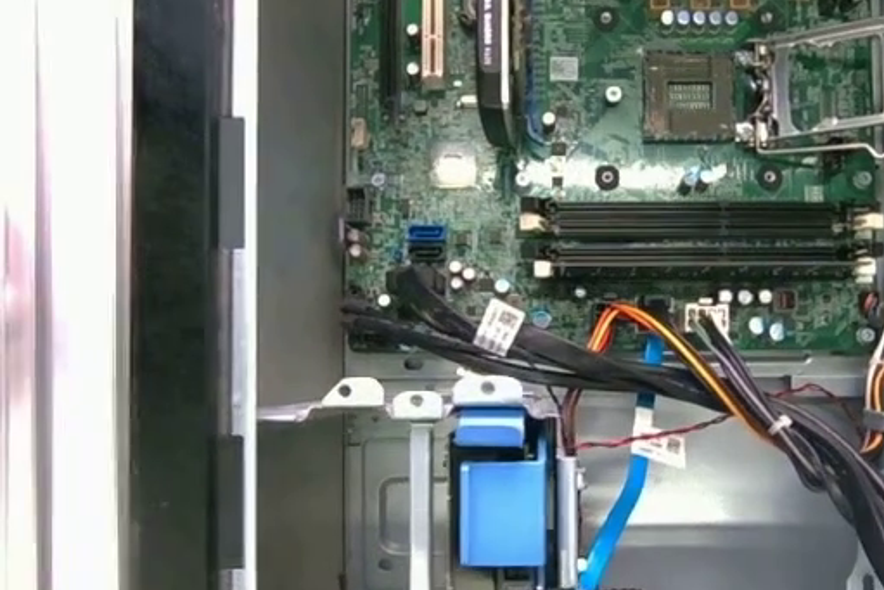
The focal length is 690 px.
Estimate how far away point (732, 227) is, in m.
0.306
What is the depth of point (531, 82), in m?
0.313
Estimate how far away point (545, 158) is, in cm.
31.7
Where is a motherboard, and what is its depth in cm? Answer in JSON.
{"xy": [563, 151], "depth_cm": 31.6}
